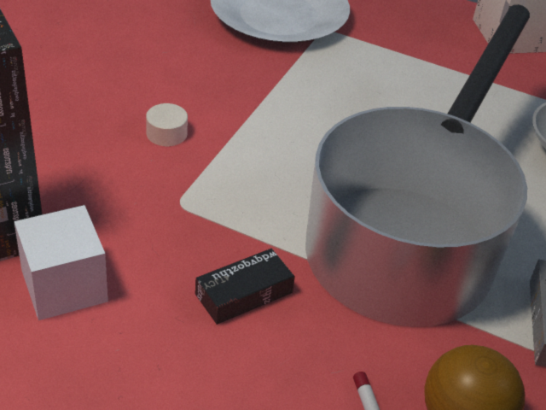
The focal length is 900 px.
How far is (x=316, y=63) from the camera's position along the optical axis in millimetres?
993

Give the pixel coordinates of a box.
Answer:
(244, 285)

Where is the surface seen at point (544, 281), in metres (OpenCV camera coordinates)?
(0.222, 0.062, 0.741)

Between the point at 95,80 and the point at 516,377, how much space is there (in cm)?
53.4

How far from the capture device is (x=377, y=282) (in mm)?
702

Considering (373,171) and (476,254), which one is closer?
(476,254)

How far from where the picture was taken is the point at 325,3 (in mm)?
1068

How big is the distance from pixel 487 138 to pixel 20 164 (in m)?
0.39

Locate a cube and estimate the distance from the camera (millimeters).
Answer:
[61, 261], 674 millimeters

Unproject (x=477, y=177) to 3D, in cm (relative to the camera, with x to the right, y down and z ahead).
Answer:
(17.9, -2.4, 79.4)

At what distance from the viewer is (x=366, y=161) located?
2.680ft

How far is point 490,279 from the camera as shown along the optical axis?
73.3 centimetres

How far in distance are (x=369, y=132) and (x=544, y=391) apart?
0.851 ft

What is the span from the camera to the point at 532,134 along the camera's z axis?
3.056ft

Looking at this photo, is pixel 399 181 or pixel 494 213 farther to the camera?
pixel 399 181

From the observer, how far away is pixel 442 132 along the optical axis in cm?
79.4

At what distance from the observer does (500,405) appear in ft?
2.01

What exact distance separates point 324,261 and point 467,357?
15.3cm
